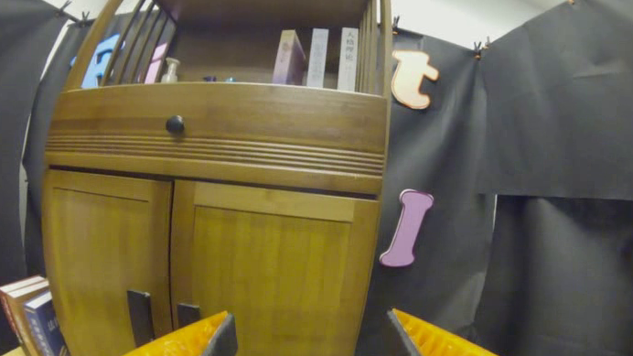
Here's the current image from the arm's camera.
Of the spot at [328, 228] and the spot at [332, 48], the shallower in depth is the spot at [328, 228].
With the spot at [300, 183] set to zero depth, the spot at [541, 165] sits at 12.0 inches.
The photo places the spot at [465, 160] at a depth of 39.1 inches.
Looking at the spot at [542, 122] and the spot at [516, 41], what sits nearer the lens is the spot at [542, 122].
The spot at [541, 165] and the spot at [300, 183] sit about 29.7 inches from each other.
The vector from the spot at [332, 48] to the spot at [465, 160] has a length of 26.5 inches.
